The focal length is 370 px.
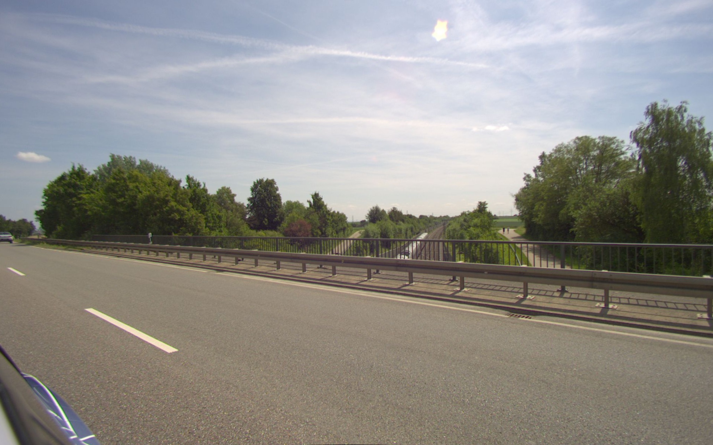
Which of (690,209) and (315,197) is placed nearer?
(690,209)

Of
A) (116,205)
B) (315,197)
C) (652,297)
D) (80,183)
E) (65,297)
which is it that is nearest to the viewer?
(652,297)

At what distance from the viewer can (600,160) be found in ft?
169

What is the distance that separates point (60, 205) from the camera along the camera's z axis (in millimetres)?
46475

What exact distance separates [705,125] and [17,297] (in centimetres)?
4234

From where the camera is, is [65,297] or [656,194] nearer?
[65,297]

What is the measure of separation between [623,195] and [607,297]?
33.8 metres

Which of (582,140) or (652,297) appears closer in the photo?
(652,297)

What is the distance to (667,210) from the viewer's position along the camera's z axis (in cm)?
3029

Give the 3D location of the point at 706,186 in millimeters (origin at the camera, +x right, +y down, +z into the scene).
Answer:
(25944, -2479, 27040)

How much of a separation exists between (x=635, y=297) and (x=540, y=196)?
2440 inches

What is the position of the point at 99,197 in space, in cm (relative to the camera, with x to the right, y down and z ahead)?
(-2557, -232, 3769)

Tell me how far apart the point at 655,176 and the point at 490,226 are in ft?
149

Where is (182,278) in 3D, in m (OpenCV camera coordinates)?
(-5.25, 1.73, 11.51)

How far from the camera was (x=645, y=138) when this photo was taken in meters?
29.2

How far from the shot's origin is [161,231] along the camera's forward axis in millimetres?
30757

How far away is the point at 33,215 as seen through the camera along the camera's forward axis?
5517 centimetres

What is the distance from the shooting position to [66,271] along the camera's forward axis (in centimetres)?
1395

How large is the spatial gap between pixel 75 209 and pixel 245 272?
4428cm

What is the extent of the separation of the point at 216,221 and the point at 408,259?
29.7 m

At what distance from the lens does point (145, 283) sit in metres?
10.4

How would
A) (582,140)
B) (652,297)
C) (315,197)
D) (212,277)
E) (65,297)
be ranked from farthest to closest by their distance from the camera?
(315,197) > (582,140) > (212,277) > (65,297) > (652,297)

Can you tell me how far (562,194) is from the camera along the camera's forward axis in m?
53.7
